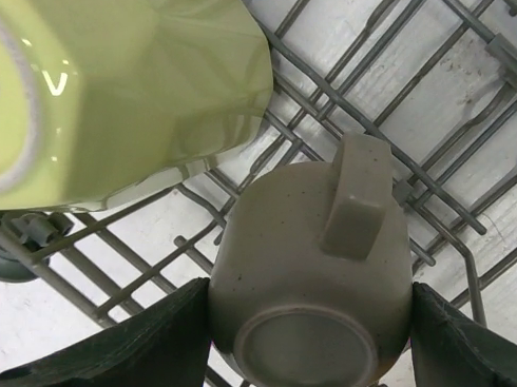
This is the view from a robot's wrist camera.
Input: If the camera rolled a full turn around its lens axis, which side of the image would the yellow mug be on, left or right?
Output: left
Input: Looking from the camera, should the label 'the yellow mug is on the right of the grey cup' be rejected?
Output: yes
